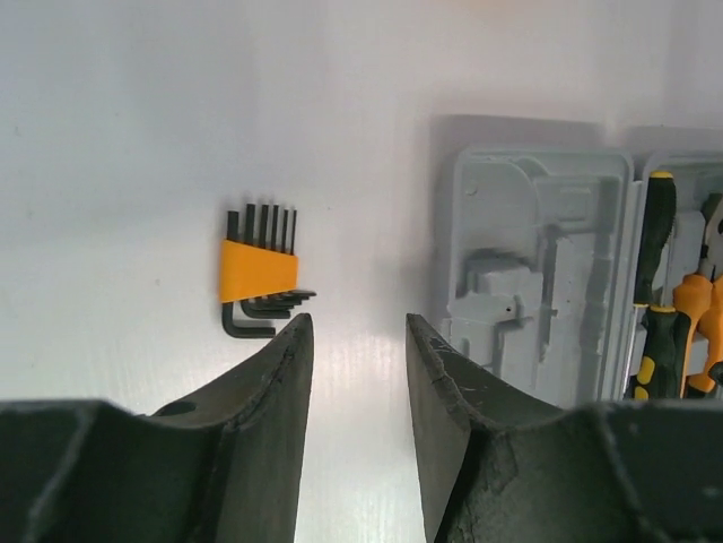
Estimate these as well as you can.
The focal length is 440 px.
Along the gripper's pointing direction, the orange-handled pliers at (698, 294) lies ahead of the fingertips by four inches.
